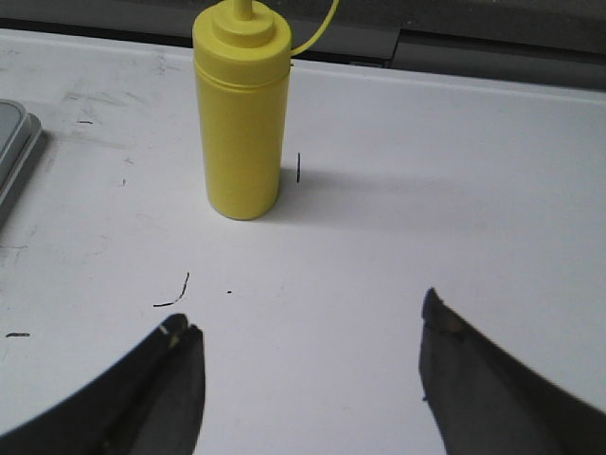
the bottle located at x=242, y=38 alignment move from the gripper's centerline	Left 3.7 cm; up 7.2 cm.
camera-to-bottle located at x=242, y=38 distance	26.9 cm.
